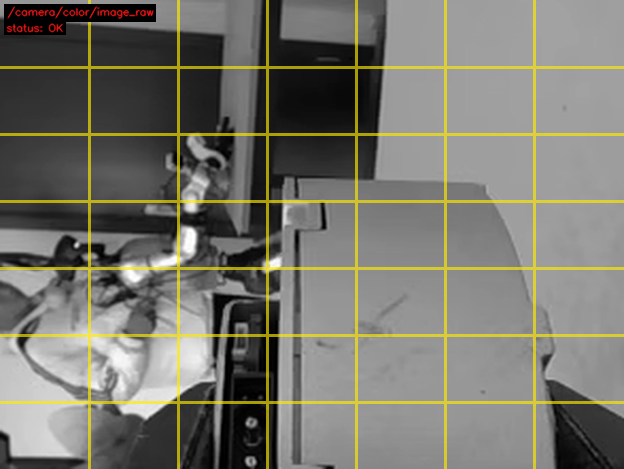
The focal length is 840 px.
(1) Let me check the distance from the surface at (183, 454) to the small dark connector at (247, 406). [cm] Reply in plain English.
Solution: The distance is about 1.0 centimeters.
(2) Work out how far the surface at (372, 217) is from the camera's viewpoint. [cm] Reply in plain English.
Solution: About 9.1 centimeters.
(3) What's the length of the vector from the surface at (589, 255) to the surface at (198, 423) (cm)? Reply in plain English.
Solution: Roughly 23.9 centimeters in a straight line.
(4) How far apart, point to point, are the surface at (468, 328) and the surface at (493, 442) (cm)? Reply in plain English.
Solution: About 1.1 centimeters, straight-line.
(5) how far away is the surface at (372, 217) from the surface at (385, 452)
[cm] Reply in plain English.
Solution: About 2.8 centimeters, straight-line.
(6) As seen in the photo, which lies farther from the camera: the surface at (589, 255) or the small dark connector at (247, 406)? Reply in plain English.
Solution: The surface at (589, 255), by depth.
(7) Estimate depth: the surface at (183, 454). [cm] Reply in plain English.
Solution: Roughly 7.8 centimeters from the viewpoint.
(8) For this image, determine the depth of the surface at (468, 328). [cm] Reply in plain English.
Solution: Close to 8.0 centimeters.
